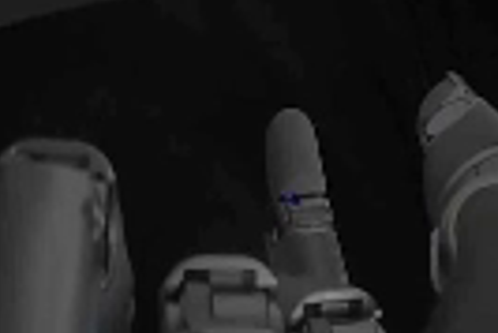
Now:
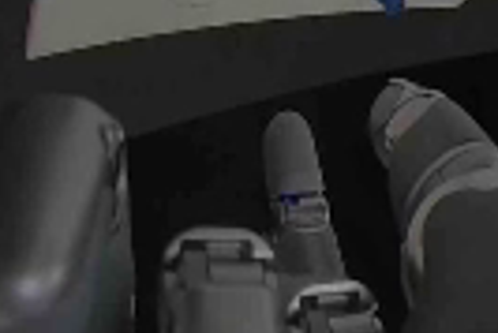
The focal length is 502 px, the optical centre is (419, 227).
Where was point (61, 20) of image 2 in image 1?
out of view
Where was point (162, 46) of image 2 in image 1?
out of view
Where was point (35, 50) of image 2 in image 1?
out of view
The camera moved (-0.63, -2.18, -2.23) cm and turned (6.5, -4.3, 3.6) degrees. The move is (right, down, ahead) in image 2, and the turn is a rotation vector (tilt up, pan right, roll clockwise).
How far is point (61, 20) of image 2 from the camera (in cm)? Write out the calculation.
Same point in image 1: out of view, so can't triangulate
Depth by eye ≈ 18.4 cm
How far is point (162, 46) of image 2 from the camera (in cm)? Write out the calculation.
Same point in image 1: out of view, so can't triangulate
Depth by eye ≈ 26.5 cm
